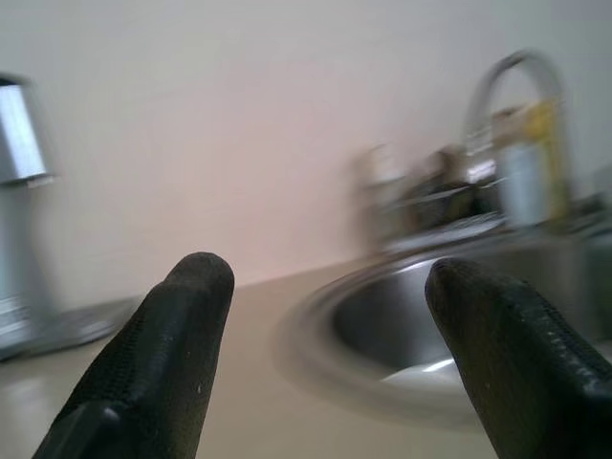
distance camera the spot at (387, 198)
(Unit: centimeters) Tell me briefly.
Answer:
The depth of the spot at (387, 198) is 60.3cm.
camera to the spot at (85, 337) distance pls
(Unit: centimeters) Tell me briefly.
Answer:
The distance between the lens and the spot at (85, 337) is 52.3cm.
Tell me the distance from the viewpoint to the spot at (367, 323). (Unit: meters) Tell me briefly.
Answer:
The spot at (367, 323) lies at roughly 0.493m from the camera.
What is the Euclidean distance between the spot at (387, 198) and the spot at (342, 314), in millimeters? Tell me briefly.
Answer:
The Euclidean distance from the spot at (387, 198) to the spot at (342, 314) measures 216mm.
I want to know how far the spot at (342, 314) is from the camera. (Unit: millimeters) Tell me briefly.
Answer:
In this image, the depth of the spot at (342, 314) is roughly 469mm.
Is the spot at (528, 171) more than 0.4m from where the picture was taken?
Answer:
yes
